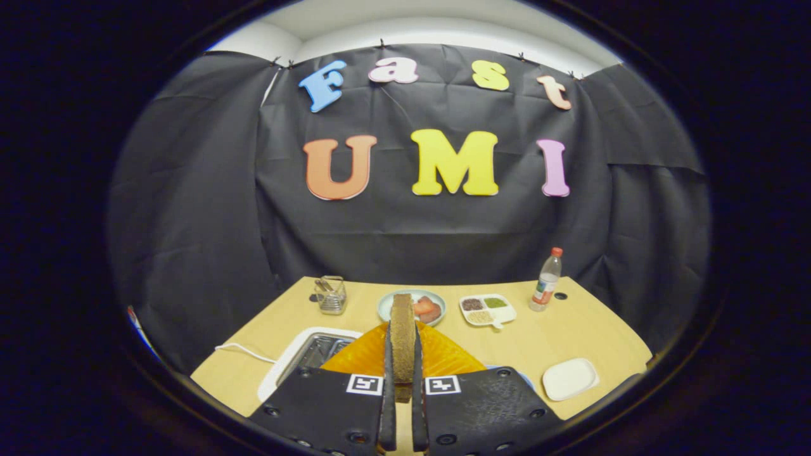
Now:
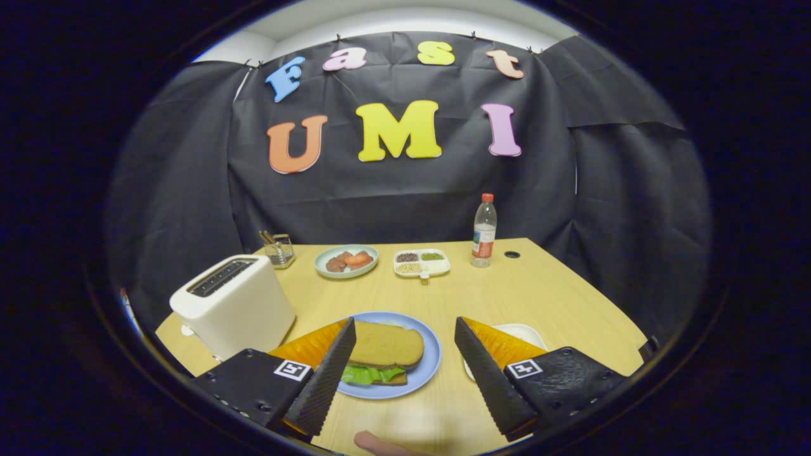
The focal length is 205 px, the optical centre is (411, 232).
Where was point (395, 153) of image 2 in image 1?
[452, 188]
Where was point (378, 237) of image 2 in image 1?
[430, 276]
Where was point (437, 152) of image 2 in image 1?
[494, 190]
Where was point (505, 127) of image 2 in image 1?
[558, 166]
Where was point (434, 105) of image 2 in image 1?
[494, 138]
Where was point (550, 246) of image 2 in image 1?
[582, 279]
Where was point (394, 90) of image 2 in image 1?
[451, 116]
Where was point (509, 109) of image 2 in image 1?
[561, 146]
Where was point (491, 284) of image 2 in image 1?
[551, 328]
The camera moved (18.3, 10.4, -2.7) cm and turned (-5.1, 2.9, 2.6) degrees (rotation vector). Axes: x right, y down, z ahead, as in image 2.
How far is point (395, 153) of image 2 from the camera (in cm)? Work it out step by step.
Same point in image 1: (452, 188)
Lens distortion: too large to triangulate
Depth by eye ≈ 79.8 cm
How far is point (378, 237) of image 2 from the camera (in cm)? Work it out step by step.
Same point in image 1: (430, 276)
Lens distortion: small
Without the rotation = (430, 276) rotated by (5.1, -2.9, -2.6) degrees = (421, 256)
Disparity in x = 421 - 378 = 43 px
Pixels from centre = 421 - 411 = 10 px
Depth = (focal length × move right - pixels from centre × move ahead) / disparity = (205 × 18.3 - 10 × (-2.7)) / 43 = (3751.5 - (-27)) / 43 = 3778.5 / 43 = 87.9 cm
